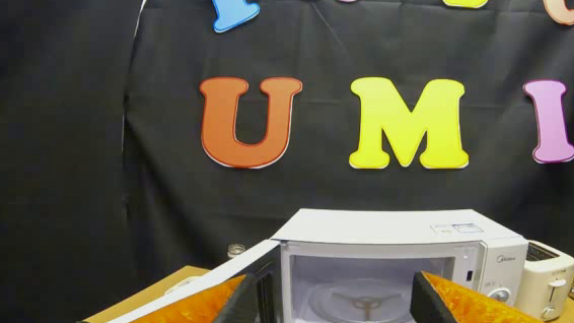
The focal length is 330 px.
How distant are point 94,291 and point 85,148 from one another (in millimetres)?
460

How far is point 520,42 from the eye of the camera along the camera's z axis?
2.441 feet

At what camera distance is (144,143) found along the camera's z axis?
0.92 meters

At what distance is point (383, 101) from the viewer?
0.86 m

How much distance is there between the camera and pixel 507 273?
35.6cm

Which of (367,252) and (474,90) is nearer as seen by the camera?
(367,252)

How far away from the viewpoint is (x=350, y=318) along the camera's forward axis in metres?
0.51

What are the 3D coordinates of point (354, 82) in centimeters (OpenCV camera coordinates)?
(18.6, -25.1, 87.2)

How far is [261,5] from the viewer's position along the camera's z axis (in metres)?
0.92

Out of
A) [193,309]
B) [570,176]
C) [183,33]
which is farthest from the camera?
[183,33]

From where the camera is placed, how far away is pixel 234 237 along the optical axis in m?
0.89

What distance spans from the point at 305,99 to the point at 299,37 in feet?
0.73

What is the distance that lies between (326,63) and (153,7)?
0.65 metres

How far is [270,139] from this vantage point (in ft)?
2.93

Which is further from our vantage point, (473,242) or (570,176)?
(570,176)

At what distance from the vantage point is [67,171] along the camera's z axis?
0.73 m

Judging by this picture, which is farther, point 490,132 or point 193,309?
point 490,132

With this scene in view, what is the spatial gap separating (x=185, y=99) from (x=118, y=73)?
9.45 inches

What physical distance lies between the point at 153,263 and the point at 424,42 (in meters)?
1.14

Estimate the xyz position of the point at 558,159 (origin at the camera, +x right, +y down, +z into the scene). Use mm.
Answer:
(768, 13, 692)

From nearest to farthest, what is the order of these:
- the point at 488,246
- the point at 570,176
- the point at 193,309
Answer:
the point at 193,309 < the point at 488,246 < the point at 570,176

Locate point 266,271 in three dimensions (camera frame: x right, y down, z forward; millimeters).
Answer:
(-32, 164, 405)

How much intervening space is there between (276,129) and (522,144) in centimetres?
70.6
